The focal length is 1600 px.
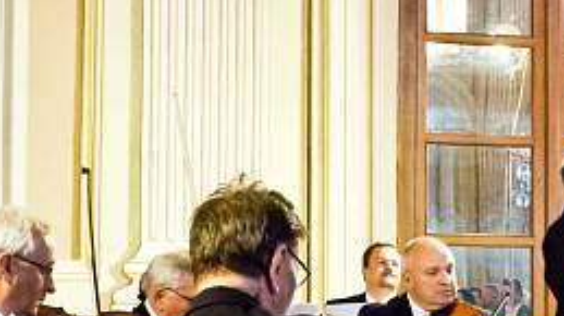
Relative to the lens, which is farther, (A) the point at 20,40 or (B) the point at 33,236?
(A) the point at 20,40

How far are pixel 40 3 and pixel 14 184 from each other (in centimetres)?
99

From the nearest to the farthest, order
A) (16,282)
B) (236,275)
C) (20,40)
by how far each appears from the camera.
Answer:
(236,275) < (16,282) < (20,40)

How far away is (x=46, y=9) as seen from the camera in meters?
7.31

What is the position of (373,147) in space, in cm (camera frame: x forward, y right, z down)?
(801, 46, -5)

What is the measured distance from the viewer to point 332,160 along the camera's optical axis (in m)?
7.90

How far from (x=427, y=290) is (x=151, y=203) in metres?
2.13

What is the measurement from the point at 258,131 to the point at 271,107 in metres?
0.14

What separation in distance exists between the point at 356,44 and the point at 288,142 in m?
0.61

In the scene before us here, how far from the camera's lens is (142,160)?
7.57 meters

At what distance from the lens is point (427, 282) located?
5.77 meters

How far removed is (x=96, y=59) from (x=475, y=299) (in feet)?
7.60

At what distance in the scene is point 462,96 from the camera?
8.42 m

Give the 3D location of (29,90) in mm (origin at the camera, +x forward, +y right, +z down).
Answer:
(7203, -1113, -297)

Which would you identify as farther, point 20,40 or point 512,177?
point 512,177

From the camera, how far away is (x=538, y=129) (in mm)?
8457

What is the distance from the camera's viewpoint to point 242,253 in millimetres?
2741

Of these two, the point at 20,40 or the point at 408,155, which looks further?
the point at 408,155

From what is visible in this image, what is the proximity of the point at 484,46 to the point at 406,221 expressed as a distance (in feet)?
3.39

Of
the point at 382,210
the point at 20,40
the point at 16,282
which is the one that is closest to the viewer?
the point at 16,282

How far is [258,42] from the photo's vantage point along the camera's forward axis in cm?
786

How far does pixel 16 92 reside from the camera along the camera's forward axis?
6758 mm

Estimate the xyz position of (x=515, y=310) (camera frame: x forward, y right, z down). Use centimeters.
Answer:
(828, 121, 80)
